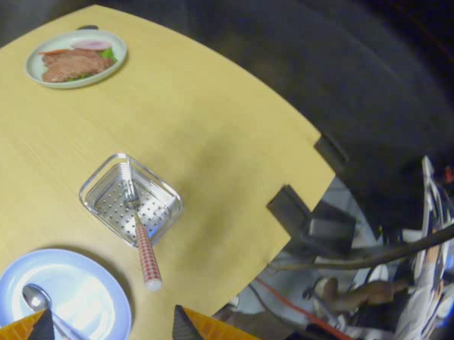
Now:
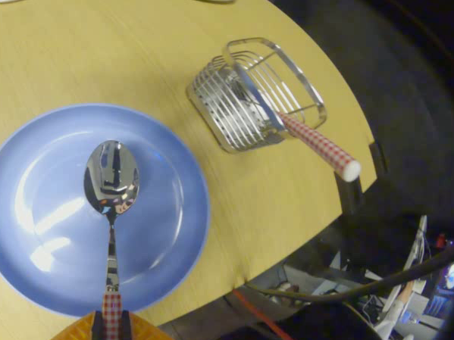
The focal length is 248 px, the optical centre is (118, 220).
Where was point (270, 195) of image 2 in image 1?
[190, 263]
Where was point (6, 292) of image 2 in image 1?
out of view
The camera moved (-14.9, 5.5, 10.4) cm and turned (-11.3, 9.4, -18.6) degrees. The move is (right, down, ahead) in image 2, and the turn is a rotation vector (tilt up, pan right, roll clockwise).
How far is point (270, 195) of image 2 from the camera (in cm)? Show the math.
Match in image 1: (190, 263)
Lens distortion: too large to triangulate
Estimated depth ≈ 25.1 cm
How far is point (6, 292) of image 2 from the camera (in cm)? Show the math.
Match in image 1: out of view, so can't triangulate
Estimated depth ≈ 24.0 cm
